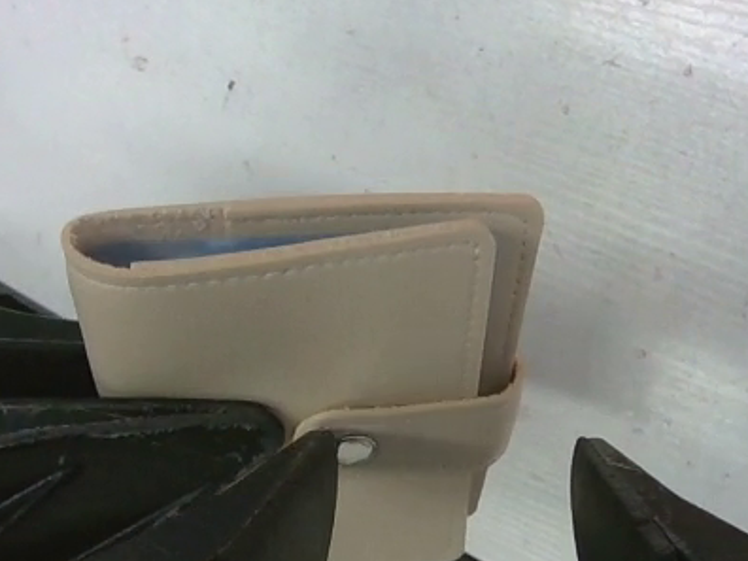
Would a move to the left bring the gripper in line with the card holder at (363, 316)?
yes
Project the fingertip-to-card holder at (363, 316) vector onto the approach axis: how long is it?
0.7 cm
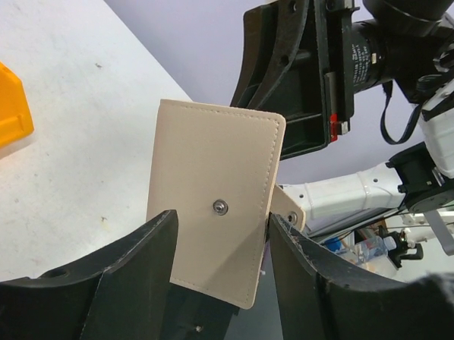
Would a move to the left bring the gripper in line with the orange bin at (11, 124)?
yes
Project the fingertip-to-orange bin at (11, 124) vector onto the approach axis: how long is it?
18.9 cm
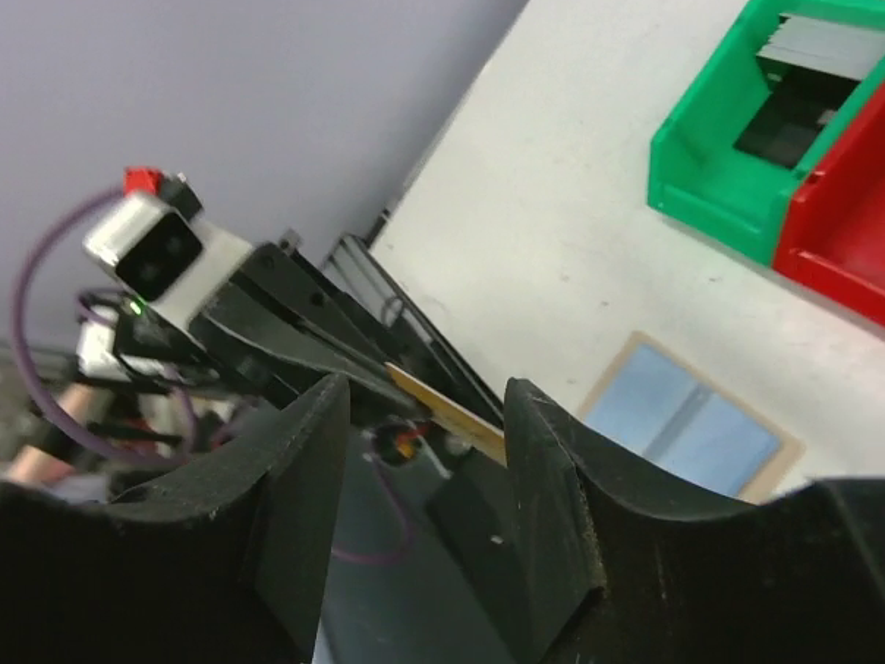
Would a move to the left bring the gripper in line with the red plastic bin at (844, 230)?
no
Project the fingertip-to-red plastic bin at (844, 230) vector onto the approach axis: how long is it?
23.7 cm
